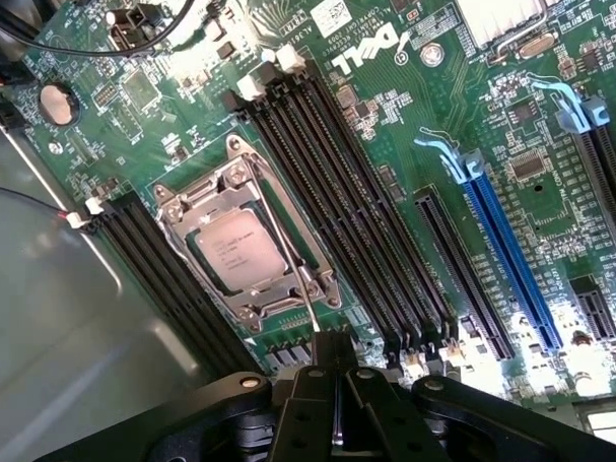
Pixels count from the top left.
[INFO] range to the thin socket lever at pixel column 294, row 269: 20.3 centimetres
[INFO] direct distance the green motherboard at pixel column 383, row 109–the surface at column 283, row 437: 13.1 centimetres
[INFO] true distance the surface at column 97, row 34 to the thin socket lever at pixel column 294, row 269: 14.9 centimetres
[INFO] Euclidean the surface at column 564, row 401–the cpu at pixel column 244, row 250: 17.9 centimetres
